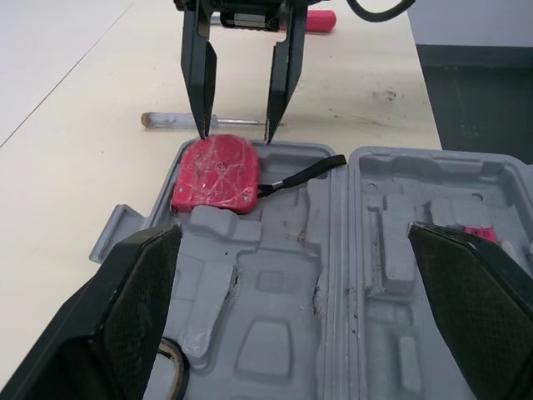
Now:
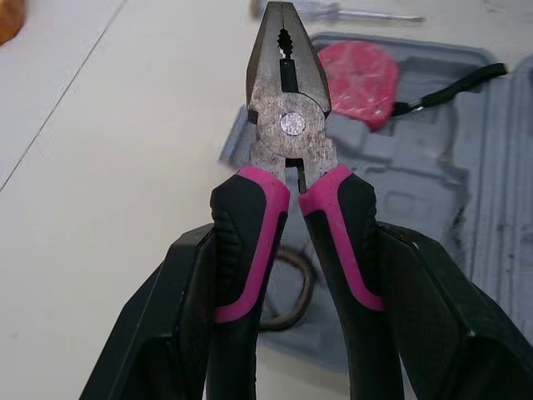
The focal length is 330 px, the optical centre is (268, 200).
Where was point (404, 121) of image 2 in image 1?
[269, 206]
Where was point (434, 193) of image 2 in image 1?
[296, 268]
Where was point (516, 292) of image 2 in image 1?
[362, 350]
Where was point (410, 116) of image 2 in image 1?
[275, 202]
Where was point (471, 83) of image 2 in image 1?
[317, 171]
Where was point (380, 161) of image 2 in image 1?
[250, 244]
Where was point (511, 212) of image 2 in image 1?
[353, 277]
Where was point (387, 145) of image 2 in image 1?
[254, 229]
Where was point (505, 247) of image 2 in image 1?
[350, 310]
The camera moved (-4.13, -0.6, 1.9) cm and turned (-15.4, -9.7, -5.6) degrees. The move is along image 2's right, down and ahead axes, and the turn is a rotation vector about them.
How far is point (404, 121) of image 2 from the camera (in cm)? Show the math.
Match in image 1: (269, 206)
Lens distortion: small
With the camera's turn undone = (269, 206) rotated by (15.4, 9.7, 5.6) degrees = (331, 118)
Disparity in x = 331 − 404 = -73 px
Pixels from centre = 331 − 268 = 63 px
Depth = (focal length × move right − pixels from centre × move ahead) / disparity = (330 × (-4.13) − 63 × 1.9) / (-73) = (-1362.9 − 119.7) / (-73) = -1482.6 / (-73) = 20.3 cm
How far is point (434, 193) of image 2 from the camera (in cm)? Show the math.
Match in image 1: (296, 268)
Lens distortion: small
With the camera's turn undone = (296, 268) rotated by (15.4, 9.7, 5.6) degrees = (350, 184)
Disparity in x = 350 − 434 = -84 px
Pixels from centre = 350 − 268 = 82 px
Depth = (focal length × move right − pixels from centre × move ahead) / disparity = (330 × (-4.13) − 82 × 1.9) / (-84) = (-1362.9 − 155.8) / (-84) = -1518.7 / (-84) = 18.1 cm
